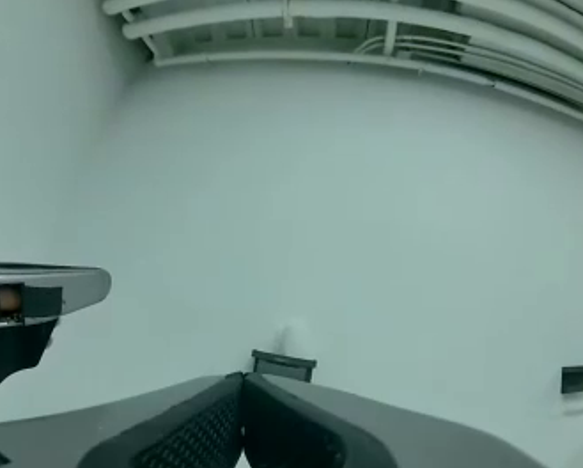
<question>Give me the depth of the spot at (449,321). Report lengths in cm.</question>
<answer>79.2</answer>
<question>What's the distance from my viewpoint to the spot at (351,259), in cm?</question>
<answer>88.9</answer>
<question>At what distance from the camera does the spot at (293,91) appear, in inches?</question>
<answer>50.1</answer>
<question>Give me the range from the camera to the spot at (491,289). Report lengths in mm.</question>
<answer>836</answer>
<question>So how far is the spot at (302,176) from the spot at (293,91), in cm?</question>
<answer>54.6</answer>
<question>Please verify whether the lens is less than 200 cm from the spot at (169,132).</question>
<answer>yes</answer>
